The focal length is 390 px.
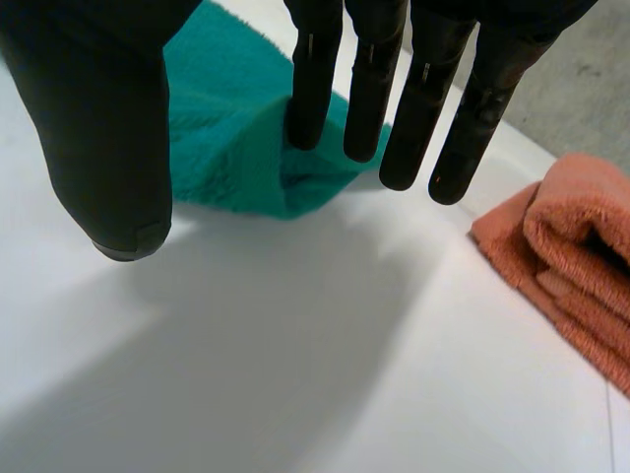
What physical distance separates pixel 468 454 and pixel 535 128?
555 mm

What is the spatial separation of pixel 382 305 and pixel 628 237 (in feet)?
0.37

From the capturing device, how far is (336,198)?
0.698 ft

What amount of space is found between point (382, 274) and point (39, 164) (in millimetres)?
152

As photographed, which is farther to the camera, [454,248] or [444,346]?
[454,248]

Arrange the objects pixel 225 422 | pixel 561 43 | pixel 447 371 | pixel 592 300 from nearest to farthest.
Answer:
1. pixel 225 422
2. pixel 447 371
3. pixel 592 300
4. pixel 561 43

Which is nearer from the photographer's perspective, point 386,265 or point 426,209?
point 386,265

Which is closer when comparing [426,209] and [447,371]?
[447,371]

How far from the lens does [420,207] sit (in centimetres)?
24.6

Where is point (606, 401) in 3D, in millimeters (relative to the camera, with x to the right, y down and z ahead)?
(146, 83, 190)

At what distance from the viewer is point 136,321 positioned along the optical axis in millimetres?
126

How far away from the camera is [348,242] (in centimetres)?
19.4

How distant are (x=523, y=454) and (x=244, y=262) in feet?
0.44

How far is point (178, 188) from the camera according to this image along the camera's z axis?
0.536 feet

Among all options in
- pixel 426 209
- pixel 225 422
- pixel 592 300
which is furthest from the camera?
pixel 426 209

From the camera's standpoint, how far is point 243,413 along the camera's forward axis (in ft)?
0.41

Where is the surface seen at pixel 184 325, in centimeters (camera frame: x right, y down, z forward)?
(-4.4, 3.2, 13.3)

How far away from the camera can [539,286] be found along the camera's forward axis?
0.21 meters

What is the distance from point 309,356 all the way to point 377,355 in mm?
30

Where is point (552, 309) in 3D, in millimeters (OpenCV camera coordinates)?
(132, 42, 211)

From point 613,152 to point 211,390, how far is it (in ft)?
2.04

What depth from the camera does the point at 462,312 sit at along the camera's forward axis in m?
0.19

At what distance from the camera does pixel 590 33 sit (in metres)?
0.50
